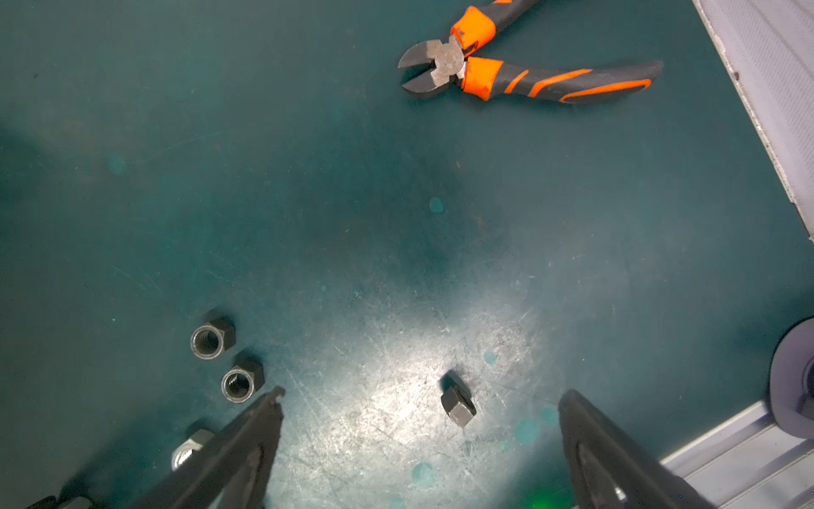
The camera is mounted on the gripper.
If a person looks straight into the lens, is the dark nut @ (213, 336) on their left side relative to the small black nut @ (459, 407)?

No.

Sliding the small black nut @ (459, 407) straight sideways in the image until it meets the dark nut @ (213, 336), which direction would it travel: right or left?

Left.

